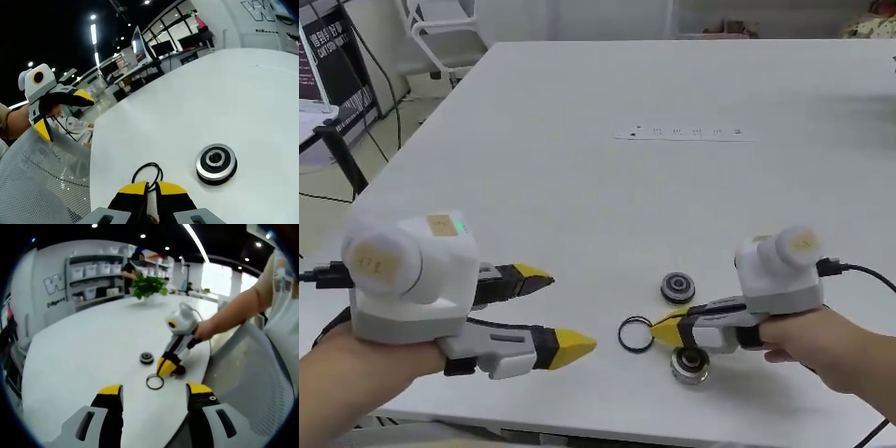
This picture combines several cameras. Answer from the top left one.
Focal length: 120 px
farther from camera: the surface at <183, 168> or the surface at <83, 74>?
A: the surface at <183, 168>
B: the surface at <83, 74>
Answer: B
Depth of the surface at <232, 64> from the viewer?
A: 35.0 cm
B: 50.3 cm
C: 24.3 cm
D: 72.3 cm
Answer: A
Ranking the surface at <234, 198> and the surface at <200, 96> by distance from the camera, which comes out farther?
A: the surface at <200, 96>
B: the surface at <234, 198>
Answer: A
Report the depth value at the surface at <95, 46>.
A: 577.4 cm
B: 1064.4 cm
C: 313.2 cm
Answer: C
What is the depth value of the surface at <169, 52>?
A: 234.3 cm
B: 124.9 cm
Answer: A
